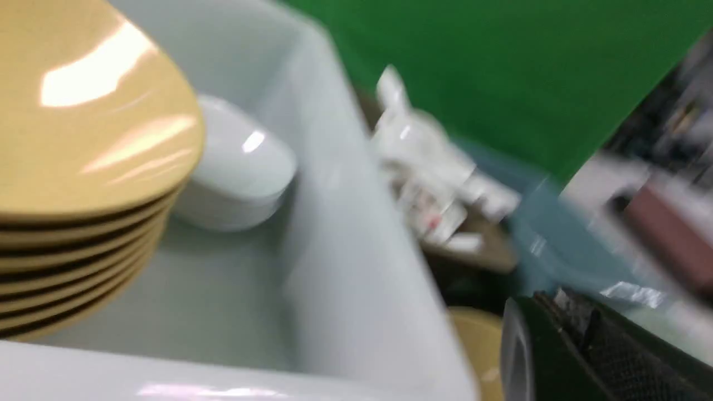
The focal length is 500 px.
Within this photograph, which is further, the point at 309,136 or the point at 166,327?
the point at 309,136

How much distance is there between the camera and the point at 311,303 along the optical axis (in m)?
0.405

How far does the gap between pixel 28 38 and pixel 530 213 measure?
660mm

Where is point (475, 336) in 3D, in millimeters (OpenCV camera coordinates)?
(97, 107, 415)

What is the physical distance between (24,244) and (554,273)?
1.728ft

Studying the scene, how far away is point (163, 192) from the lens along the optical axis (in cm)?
24.2

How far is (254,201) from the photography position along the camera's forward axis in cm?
41.7

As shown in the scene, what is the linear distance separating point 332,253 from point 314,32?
0.290 metres

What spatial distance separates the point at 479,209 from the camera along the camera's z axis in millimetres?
574

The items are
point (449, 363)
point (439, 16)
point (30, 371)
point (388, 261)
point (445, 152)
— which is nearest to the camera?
point (30, 371)

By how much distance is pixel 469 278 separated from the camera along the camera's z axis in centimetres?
56.0

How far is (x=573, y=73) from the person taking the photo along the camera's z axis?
2.441 ft

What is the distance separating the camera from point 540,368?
84mm

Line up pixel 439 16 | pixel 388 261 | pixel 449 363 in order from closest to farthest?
pixel 449 363, pixel 388 261, pixel 439 16

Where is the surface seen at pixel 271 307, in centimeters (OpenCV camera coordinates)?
(-7.0, 8.1, 40.2)

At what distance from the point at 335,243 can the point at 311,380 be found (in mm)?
187

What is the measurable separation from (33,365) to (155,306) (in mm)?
194

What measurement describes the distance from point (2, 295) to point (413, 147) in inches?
15.31

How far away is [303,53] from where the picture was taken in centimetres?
55.7

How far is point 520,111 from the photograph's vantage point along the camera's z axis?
2.579ft

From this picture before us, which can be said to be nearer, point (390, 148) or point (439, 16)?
point (390, 148)

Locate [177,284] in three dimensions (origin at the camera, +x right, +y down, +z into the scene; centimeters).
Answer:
(-13.5, 5.8, 37.7)

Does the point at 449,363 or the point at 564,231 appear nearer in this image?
the point at 449,363
